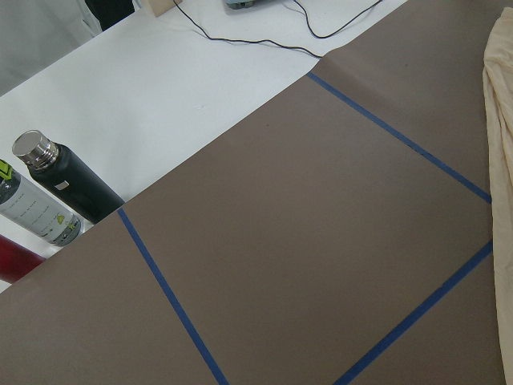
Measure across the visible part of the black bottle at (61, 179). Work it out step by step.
Real size: about 6.5 cm
Opposite edges: (50, 191), (80, 160)
Size in pixels = sqrt((80 - 50)^2 + (191 - 160)^2) = 43 px
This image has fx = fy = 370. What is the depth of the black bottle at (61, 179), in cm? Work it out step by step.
Distance = focal length * real size / size in pixels = 370 * 6.5 / 43 = 55.9 cm
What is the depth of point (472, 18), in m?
0.65
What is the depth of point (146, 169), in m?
0.77
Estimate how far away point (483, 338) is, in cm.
40.1
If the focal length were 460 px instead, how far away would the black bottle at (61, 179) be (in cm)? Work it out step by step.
Distance = focal length * real size / size in pixels = 460 * 6.5 / 43 = 69.5 cm
